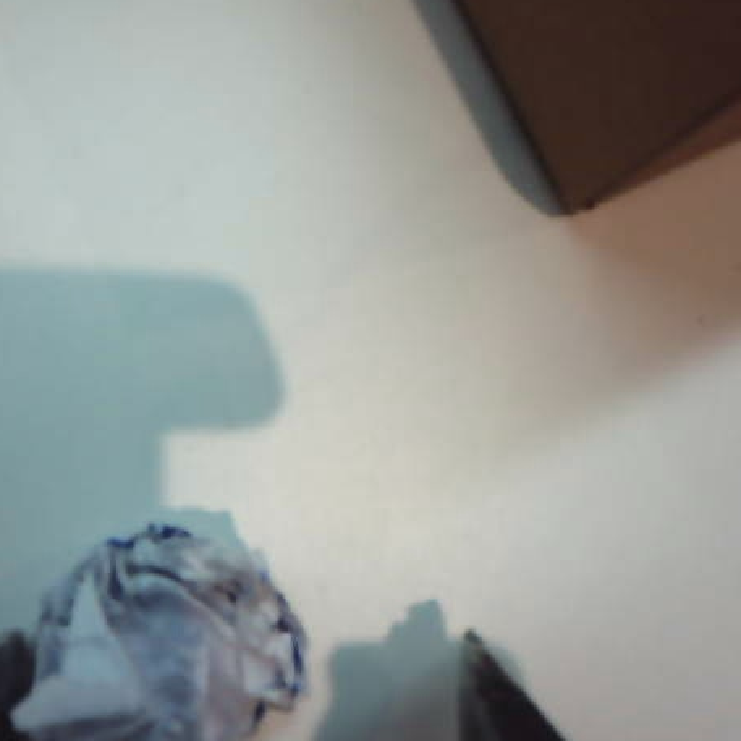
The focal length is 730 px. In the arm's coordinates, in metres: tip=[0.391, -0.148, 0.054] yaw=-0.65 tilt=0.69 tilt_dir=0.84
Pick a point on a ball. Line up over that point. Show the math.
Ball: at (170, 647)
Spot straight below the gripper: (242, 661)
Offset right in the picture ≈ -0.009 m
Offset up in the picture ≈ 0.003 m
Picture right, in the arm's axes = (cos(yaw), sin(yaw)) = (cos(-0.65), sin(-0.65)) = (0.796, -0.605)
Picture up, in the arm's axes = (-sin(yaw), cos(yaw)) = (0.605, 0.796)
Move = offset right × picture right + offset up × picture up = -0.009 × (0.796, -0.605) + 0.003 × (0.605, 0.796) = (-0.005, 0.008) m
Target = tip + move = (0.391, -0.148) + (-0.005, 0.008) = (0.386, -0.140) m
Distance to move = √((-0.005)² + 0.008²) = 0.009 m
Lined up to begin with (within 0.02 m)? 0.009 < 0.02, so yes
